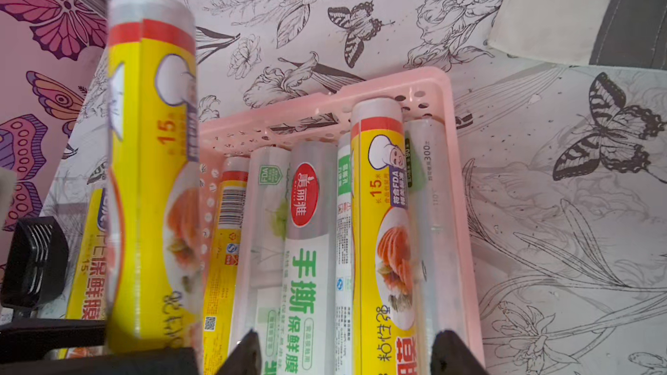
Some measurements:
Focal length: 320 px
**in gripper-cam coordinates, is the basket near (443,96) an up move or a down move? Use a full sentence.**
In my own camera frame, to point at the basket near (443,96) I have to go up.

**Which way is the basket near (443,96) from the gripper, left or right? Use a full sentence.**
Relative to my fingers, the basket near (443,96) is on my right.

**What forward distance along the gripper's axis separates the fingertips from the basket near (443,96)? Use a full sentence.**
Measured along the approach axis, the fingertips are short of the basket near (443,96) by 0.153 m.

